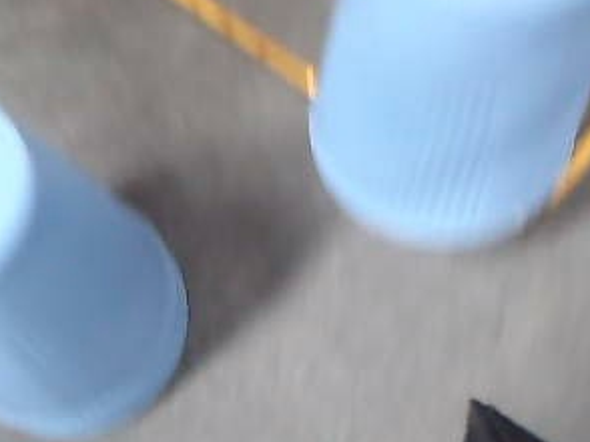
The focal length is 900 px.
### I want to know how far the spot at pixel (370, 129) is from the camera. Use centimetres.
The camera is 23.9 centimetres from the spot at pixel (370, 129).

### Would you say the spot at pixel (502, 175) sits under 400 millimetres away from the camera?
yes

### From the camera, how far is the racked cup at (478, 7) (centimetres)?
Depth: 19.5 centimetres.

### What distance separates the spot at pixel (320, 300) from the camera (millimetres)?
Close to 319 millimetres.

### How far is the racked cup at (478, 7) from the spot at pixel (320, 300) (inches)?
Somewhere around 5.8 inches.

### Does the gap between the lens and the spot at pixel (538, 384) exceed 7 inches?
yes

